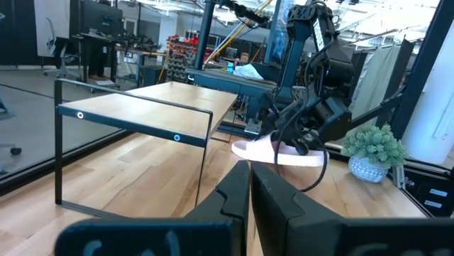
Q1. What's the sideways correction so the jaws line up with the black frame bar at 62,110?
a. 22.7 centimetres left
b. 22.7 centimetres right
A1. a

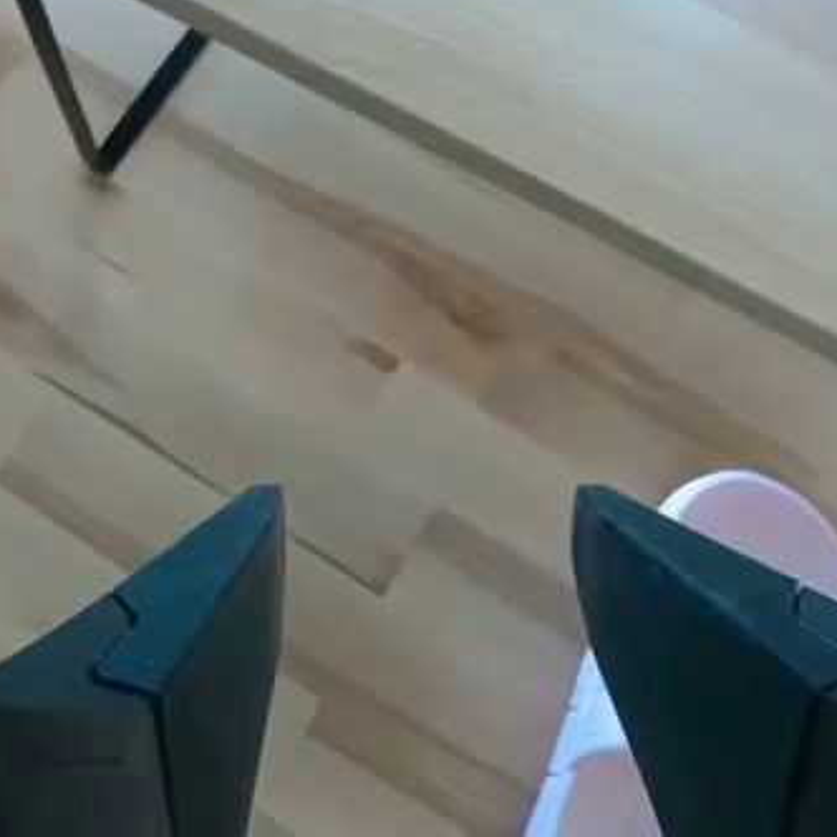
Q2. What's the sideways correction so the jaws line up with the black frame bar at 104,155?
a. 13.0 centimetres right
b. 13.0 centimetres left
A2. b

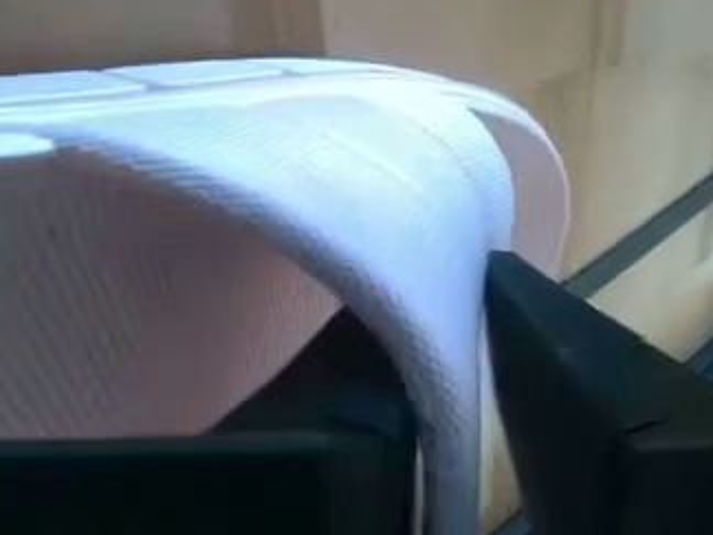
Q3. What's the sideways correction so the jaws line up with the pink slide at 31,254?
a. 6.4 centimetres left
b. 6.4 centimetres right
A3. a

